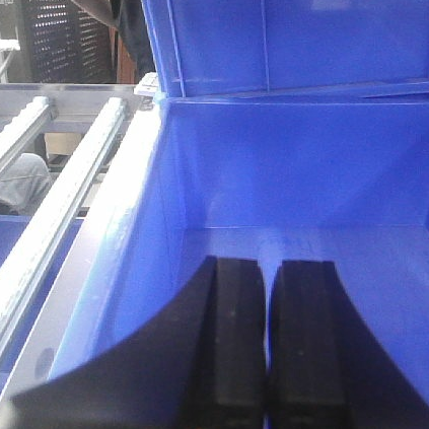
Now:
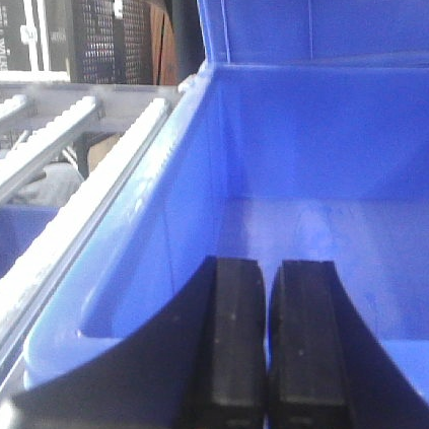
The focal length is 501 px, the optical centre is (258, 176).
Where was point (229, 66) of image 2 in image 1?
[184, 102]
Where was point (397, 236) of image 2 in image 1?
[353, 271]
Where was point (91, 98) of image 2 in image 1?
[43, 99]
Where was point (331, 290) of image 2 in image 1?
on the gripper
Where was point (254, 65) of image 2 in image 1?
[209, 98]
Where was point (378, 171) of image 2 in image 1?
[336, 199]
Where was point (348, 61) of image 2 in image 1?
[305, 93]
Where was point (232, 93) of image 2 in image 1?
[188, 128]
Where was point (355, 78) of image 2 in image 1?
[312, 111]
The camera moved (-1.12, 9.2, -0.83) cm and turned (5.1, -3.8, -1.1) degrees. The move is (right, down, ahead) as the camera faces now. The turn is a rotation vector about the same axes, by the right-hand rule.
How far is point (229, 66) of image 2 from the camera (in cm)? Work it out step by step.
In image 1: (184, 102)
Lens distortion: small
Corrected for the turn = (184, 102) rotated by (-5.1, 3.8, 1.1) degrees = (219, 146)
Disparity in y = 146 - 66 = 80 px
Pixels from centre = 146 - 176 = -30 px
Depth = (focal length * move down - pixels from centre * move ahead) / disparity = (501 * 9.2 - (-30) * (-0.83)) / 80 = (4609.2 - 24.9) / 80 = 4584.3 / 80 = 57.3 cm
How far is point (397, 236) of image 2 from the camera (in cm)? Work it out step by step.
In image 1: (353, 271)
Lens distortion: small
Corrected for the turn = (353, 271) rotated by (-5.1, 3.8, 1.1) degrees = (388, 322)
Disparity in y = 322 - 236 = 86 px
Pixels from centre = 322 - 176 = 146 px
Depth = (focal length * move down - pixels from centre * move ahead) / disparity = (501 * 9.2 - 146 * (-0.83)) / 86 = (4609.2 - (-121.18)) / 86 = 4730.38 / 86 = 55.0 cm
